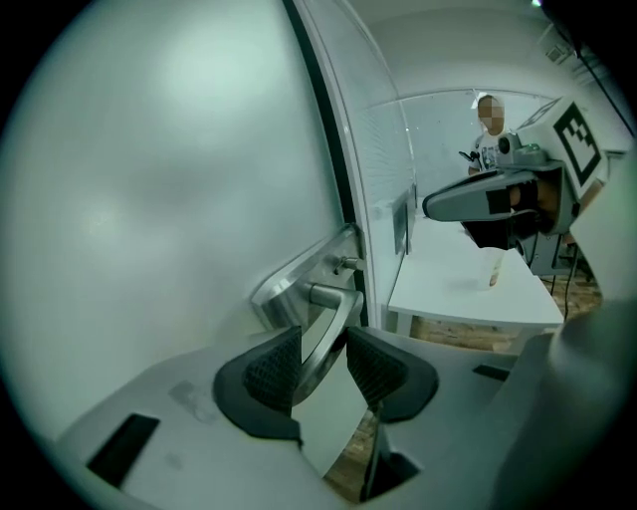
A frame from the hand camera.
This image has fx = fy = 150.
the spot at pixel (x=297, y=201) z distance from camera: 6 inches
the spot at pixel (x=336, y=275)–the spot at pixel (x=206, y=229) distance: 6 inches
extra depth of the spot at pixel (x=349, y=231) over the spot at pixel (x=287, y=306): 3 inches
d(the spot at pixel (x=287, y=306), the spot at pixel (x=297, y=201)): 4 inches
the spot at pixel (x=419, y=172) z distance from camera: 76 inches
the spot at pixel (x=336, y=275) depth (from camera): 8 inches
